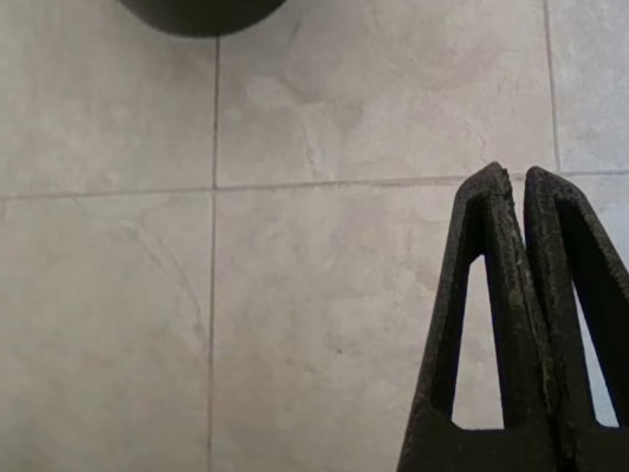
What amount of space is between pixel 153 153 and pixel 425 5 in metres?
0.278

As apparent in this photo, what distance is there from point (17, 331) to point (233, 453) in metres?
0.216

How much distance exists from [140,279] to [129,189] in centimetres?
8.1

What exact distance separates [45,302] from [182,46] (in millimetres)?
255

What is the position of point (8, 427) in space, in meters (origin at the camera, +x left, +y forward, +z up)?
(0.249, 0.698, -0.159)

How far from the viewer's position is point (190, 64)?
72.8 centimetres

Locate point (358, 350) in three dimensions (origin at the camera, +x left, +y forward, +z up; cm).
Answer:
(-3.8, 64.6, -9.5)

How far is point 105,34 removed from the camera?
0.752 m

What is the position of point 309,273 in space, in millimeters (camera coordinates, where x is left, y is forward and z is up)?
(3, 667, -31)

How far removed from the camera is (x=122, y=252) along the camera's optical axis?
0.706 meters

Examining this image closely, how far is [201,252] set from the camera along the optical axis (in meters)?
0.691

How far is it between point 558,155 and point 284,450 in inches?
13.29

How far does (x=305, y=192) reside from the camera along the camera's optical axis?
2.236 feet

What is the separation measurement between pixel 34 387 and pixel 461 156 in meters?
0.409

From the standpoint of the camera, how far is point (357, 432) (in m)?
0.634

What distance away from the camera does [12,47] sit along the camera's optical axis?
76.8 cm

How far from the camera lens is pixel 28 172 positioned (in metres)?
0.739

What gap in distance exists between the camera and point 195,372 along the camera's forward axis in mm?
672
